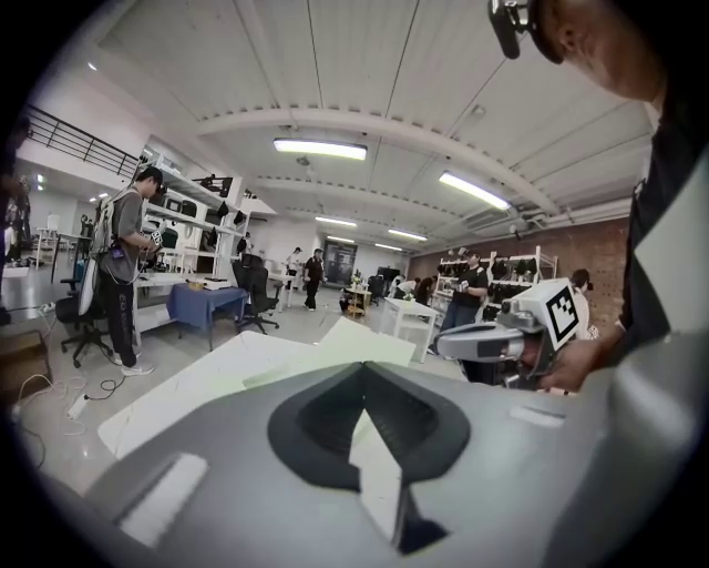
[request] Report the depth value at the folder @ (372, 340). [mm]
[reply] 584 mm.
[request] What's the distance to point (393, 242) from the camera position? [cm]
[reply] 510.5 cm.
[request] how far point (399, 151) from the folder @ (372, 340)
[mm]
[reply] 2528 mm.
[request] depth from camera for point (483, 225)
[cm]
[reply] 300.1 cm.
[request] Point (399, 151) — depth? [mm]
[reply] 1967 mm.
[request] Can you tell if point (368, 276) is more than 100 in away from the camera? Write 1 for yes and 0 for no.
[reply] 1
